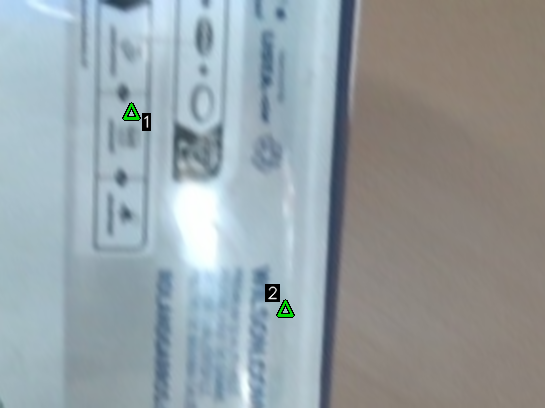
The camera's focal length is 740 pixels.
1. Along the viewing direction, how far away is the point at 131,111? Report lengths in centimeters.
Close to 9 centimeters.
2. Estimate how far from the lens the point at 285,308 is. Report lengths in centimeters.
Looks like 10 centimeters.
